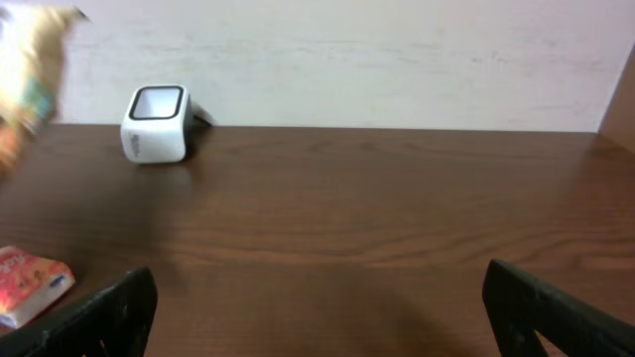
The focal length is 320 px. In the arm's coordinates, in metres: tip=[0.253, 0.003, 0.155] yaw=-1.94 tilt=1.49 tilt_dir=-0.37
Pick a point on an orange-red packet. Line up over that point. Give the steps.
Orange-red packet: at (36, 278)
Where the gripper would land: below the picture
Error right in the picture ≈ -0.224 m
Error up in the picture ≈ 0.117 m
Picture right, in the arm's axes = (cos(yaw), sin(yaw)) = (cos(-1.94), sin(-1.94)) = (-0.361, -0.933)
Picture up, in the arm's axes = (-sin(yaw), cos(yaw)) = (0.933, -0.361)
Move = error right × picture right + error up × picture up = -0.224 × (-0.361, -0.933) + 0.117 × (0.933, -0.361) = (0.190, 0.167) m
Target = tip + move = (0.253, 0.003) + (0.190, 0.167) = (0.443, 0.170) m
Length of the move = √(0.190² + 0.167²) = 0.253 m
Already lined up (within 0.02 m)? 0.253 ≥ 0.02, so no
